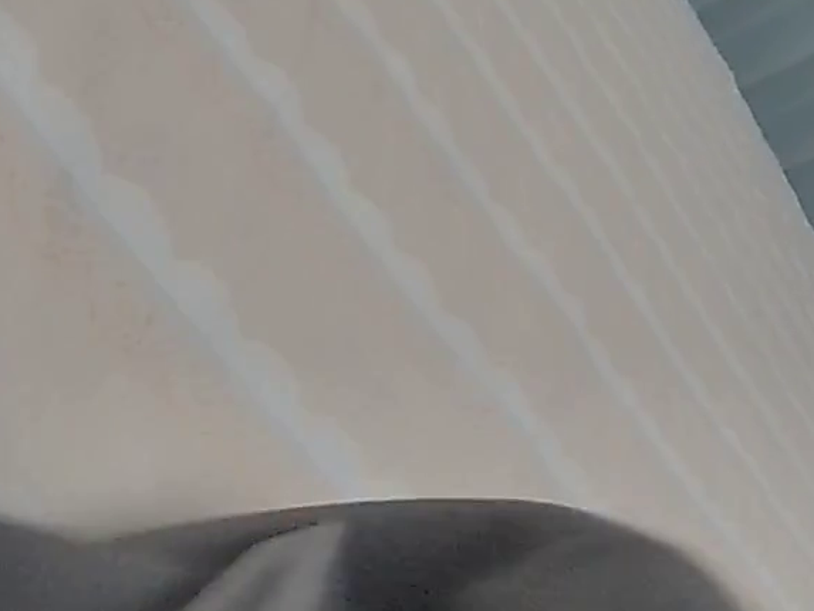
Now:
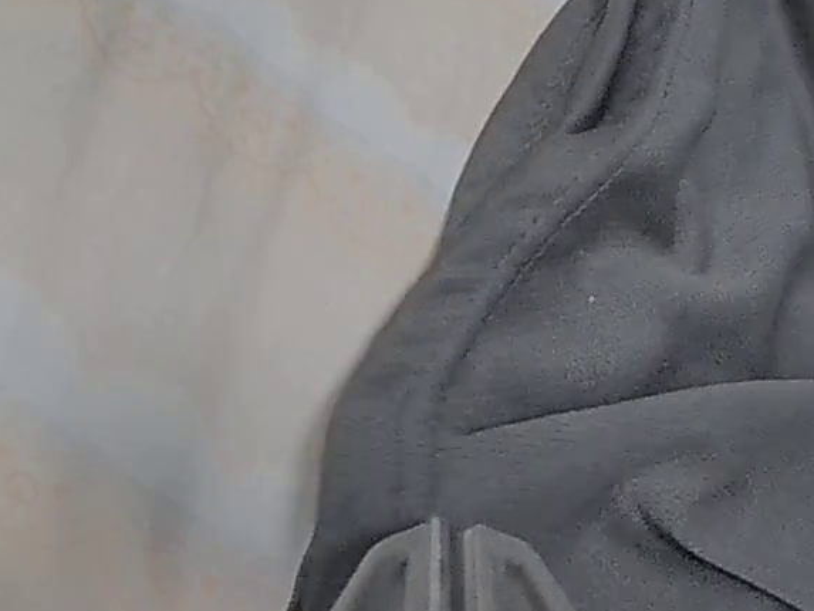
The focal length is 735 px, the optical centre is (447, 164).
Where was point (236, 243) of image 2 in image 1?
out of view
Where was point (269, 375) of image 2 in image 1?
out of view
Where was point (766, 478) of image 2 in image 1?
out of view
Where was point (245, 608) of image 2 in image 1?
out of view
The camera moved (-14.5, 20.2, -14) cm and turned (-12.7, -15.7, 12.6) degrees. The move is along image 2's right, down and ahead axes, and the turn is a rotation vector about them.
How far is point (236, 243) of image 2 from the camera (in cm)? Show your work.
In image 1: out of view, so can't triangulate
Depth ≈ 12.7 cm
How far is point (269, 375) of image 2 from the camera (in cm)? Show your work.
In image 1: out of view, so can't triangulate
Depth ≈ 12.1 cm
